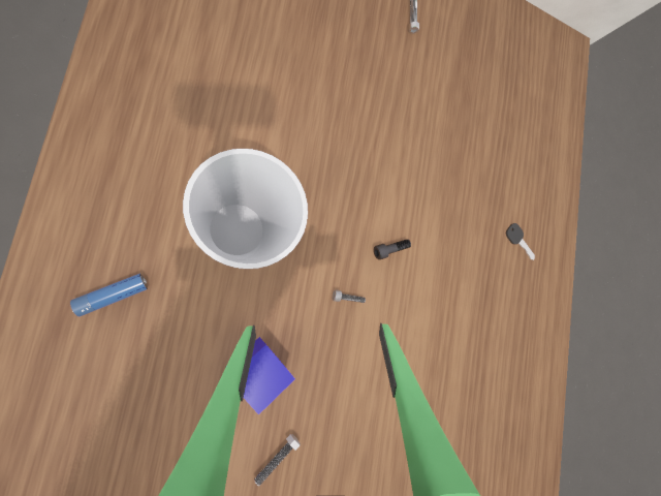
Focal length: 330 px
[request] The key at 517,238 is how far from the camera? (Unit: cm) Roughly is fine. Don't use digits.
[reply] Forty-two centimetres.
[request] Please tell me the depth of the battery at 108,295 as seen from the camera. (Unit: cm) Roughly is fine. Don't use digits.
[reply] Twenty-six centimetres.
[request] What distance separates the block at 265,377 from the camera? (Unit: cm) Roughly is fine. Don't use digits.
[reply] Twenty-seven centimetres.
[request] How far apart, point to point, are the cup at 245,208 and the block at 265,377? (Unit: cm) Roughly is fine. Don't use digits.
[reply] Fifteen centimetres.
